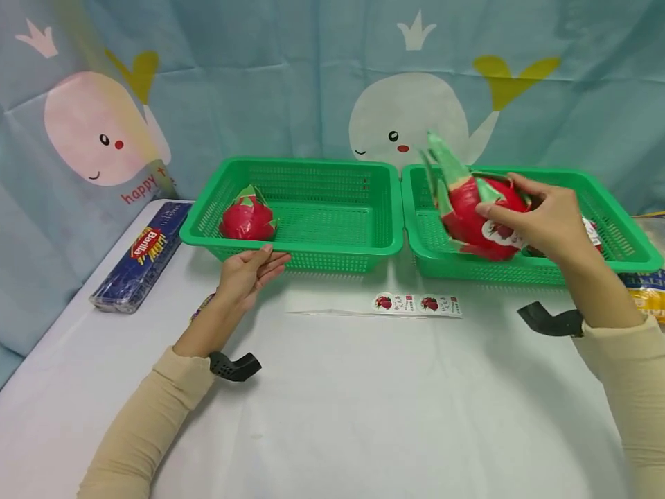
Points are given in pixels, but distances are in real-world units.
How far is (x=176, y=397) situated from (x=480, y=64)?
64.3cm

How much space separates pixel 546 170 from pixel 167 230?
0.722m

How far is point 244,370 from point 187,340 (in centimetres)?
7.8

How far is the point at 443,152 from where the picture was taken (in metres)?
0.418

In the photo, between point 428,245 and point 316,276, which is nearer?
point 428,245

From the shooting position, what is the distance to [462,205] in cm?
40.0

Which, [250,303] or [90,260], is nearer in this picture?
[250,303]

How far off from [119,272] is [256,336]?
10.26 inches

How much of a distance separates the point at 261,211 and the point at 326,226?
0.142 meters

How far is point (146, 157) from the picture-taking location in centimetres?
67.0

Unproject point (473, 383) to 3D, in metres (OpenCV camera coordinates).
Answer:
(0.190, 0.201, 0.440)

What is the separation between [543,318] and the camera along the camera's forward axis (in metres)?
0.368

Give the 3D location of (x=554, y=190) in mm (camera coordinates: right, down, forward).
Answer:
(236, -70, 350)

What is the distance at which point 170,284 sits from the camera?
21.58 inches

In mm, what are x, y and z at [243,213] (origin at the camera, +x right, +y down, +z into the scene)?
(-151, -67, 540)

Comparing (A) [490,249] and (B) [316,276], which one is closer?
(A) [490,249]

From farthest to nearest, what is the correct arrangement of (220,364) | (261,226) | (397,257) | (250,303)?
(397,257), (261,226), (250,303), (220,364)

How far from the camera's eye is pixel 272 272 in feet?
1.561

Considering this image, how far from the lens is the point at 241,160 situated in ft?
2.085

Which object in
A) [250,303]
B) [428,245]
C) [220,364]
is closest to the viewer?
[220,364]

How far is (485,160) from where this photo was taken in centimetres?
61.9

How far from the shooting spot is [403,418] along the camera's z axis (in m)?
0.411

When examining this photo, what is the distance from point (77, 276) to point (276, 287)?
331 mm
